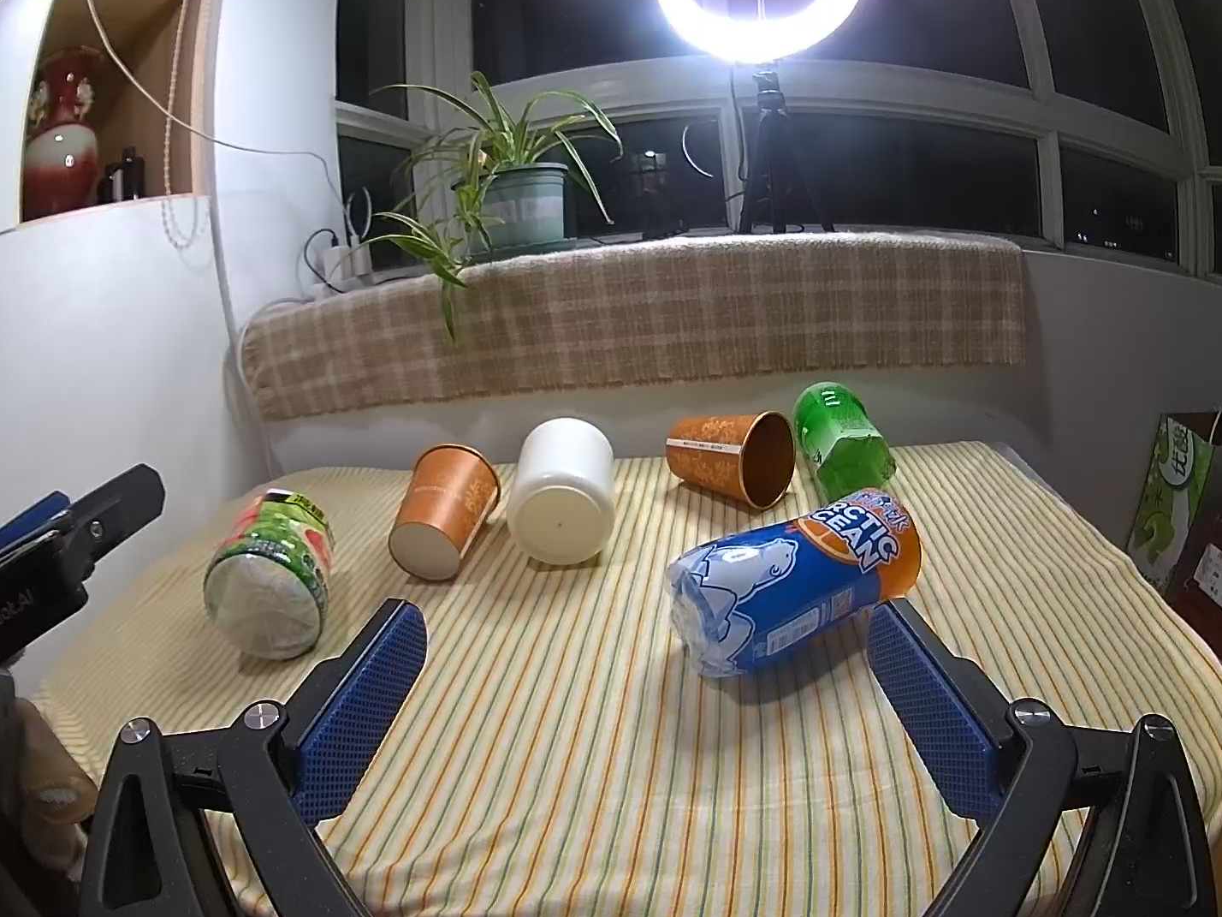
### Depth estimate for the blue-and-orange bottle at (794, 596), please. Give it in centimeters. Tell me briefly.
22.0 centimeters or so.

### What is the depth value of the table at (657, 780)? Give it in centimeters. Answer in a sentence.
I'd say 18.8 centimeters.

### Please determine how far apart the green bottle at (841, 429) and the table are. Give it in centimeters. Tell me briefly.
Around 27.5 centimeters.

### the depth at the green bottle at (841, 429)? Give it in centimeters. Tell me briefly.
37.0 centimeters or so.

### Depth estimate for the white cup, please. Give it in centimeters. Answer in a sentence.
It's about 32.0 centimeters away.

